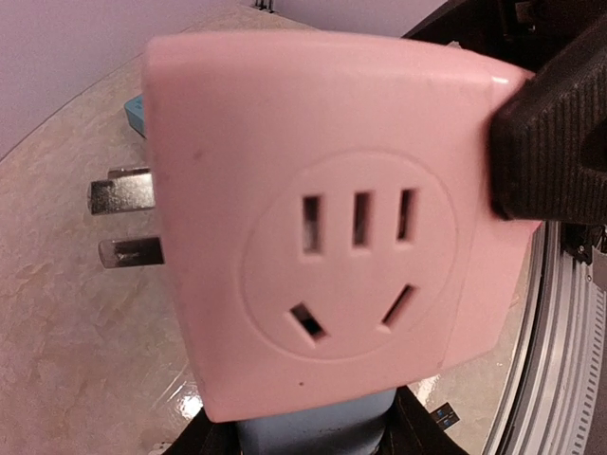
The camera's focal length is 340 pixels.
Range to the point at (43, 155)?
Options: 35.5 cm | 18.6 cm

35.5 cm

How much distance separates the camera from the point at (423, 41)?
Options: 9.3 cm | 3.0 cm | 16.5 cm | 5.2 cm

9.3 cm

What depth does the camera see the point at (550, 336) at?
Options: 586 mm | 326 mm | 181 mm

326 mm

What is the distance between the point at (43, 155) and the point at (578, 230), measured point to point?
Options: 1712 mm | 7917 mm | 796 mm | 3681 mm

796 mm

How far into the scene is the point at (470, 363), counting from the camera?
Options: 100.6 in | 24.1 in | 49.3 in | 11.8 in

11.8 in

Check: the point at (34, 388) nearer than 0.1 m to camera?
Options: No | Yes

No

